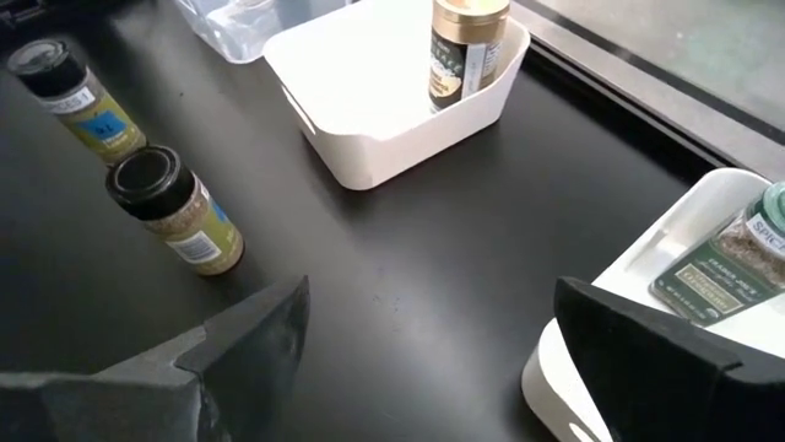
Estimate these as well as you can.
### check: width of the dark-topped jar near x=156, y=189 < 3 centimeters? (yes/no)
no

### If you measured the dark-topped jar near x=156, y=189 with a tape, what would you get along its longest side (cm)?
11.0

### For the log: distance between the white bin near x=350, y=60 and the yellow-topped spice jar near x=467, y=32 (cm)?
13.2

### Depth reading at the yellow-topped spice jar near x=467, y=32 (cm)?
30.0

